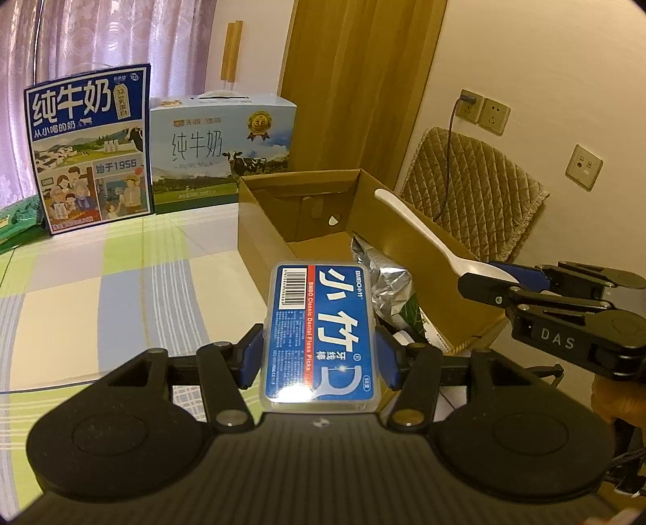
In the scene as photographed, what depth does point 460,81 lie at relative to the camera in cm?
72.3

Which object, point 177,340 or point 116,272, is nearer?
point 177,340

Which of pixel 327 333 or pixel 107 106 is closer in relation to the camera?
pixel 327 333

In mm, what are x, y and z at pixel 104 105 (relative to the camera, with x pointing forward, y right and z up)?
(333, -337, 238)

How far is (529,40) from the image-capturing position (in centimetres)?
49.3

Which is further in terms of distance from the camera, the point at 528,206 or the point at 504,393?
the point at 528,206

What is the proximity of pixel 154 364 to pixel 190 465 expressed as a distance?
0.047 metres

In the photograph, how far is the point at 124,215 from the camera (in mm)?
466

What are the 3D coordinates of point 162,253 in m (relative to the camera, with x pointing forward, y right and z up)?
(0.430, -0.250, 0.007)

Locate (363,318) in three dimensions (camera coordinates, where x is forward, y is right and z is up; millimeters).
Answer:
(142, 20, -29)

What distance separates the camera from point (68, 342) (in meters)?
0.267

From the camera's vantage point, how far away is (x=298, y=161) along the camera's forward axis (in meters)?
0.767

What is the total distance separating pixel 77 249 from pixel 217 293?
0.903 ft

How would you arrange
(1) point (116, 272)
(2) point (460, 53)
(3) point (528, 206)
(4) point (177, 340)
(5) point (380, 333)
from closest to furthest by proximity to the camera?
(5) point (380, 333)
(4) point (177, 340)
(1) point (116, 272)
(3) point (528, 206)
(2) point (460, 53)

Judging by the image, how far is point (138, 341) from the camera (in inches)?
12.00

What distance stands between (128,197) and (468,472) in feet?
1.887

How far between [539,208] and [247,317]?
74.7 centimetres

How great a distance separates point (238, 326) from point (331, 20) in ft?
2.239

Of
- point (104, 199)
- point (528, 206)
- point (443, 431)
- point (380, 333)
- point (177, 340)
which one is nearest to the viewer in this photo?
point (443, 431)

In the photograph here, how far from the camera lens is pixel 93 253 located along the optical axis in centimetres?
39.1

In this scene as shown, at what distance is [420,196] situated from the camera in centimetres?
88.1

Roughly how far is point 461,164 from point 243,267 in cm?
65.9

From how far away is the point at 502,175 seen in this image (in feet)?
2.165
